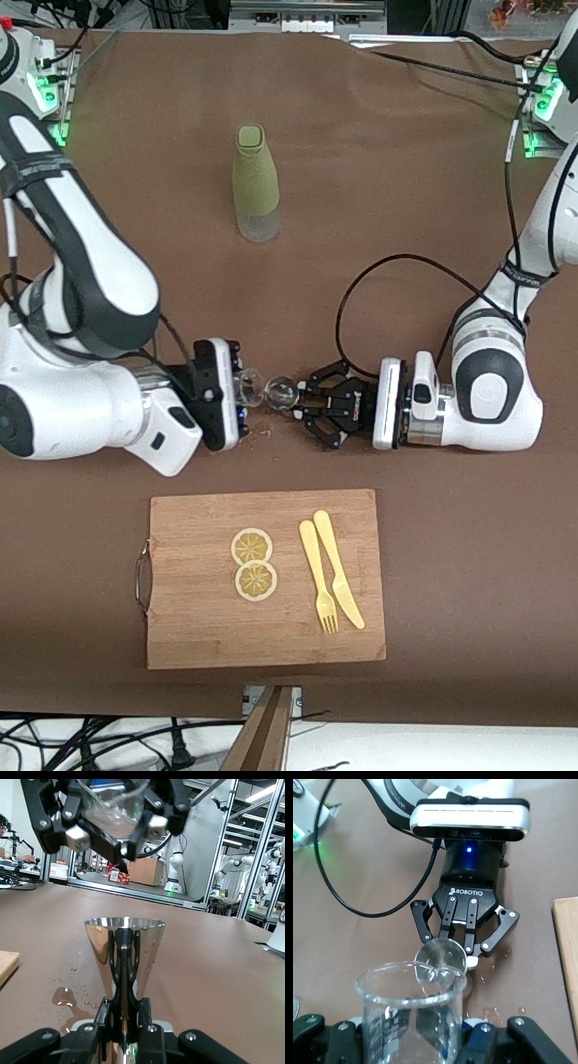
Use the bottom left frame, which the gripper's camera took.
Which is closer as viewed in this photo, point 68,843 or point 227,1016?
point 68,843

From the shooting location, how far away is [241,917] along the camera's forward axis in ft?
4.585

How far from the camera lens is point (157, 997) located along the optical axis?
1.053 ft

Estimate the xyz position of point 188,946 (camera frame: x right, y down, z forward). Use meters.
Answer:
(0.122, 0.065, 0.610)

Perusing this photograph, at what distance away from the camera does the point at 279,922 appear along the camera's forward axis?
29.59 inches

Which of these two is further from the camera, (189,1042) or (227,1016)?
(227,1016)

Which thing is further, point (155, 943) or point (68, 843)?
point (68, 843)

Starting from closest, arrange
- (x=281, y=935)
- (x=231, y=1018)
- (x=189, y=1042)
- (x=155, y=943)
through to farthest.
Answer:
(x=189, y=1042)
(x=155, y=943)
(x=231, y=1018)
(x=281, y=935)

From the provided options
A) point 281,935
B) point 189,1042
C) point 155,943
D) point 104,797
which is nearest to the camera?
point 189,1042

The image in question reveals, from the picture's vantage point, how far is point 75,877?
6.360ft

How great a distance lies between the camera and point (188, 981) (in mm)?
398

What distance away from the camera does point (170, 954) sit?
1.704ft

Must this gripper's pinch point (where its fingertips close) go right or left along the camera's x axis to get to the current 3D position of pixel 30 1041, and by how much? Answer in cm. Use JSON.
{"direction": "left", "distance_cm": 4.0}

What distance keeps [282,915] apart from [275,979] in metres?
0.315

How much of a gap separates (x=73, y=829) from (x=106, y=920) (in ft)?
0.387

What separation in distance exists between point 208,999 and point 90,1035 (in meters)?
0.273

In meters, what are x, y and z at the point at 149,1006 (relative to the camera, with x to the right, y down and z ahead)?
(0.004, 0.055, 0.147)

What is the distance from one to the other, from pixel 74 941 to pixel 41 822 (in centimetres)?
29.8

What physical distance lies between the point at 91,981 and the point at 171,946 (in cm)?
28.8

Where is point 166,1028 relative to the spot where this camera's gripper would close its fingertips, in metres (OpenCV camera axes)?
(0.030, 0.018, 0.011)

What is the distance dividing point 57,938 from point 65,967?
0.133 metres

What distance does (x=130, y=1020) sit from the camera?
134 mm

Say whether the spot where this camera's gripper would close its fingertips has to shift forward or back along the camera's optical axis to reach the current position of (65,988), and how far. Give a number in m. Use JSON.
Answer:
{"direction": "forward", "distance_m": 0.133}

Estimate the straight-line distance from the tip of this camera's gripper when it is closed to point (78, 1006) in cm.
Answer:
12.5

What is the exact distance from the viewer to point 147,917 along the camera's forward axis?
0.900 metres

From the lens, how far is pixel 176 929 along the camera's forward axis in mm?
789

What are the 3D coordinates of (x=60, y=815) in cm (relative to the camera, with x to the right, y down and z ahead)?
(-8.3, -10.7, 23.1)
